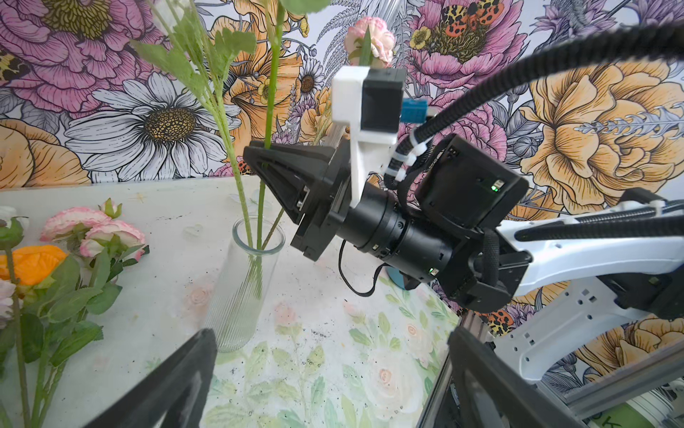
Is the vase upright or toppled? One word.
Upright
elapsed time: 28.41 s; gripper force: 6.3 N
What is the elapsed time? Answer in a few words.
28.41 s
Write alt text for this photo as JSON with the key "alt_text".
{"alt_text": "A black and white robot arm holds flower stems in a clear glass vase on a floral-patterned table, with flowered wallpaper behind."}
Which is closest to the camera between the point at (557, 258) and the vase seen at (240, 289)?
The point at (557, 258).
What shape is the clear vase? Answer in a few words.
A tall, narrow cylinder
